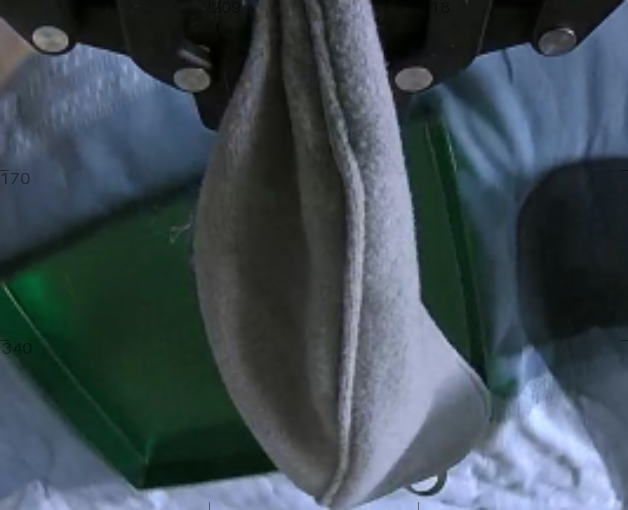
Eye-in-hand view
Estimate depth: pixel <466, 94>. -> 222 millimetres
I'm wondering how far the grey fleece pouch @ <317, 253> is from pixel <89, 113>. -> 204 millimetres
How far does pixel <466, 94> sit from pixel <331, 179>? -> 178 millimetres
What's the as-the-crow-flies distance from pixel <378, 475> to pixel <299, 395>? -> 29 millimetres
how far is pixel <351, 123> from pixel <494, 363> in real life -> 285 millimetres
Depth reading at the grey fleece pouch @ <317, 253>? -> 82 millimetres
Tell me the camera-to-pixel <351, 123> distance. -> 72 millimetres
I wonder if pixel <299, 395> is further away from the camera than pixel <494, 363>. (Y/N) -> N
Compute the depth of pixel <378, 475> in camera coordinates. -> 103 millimetres
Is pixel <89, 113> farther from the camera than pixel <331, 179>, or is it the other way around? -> Pixel <89, 113>
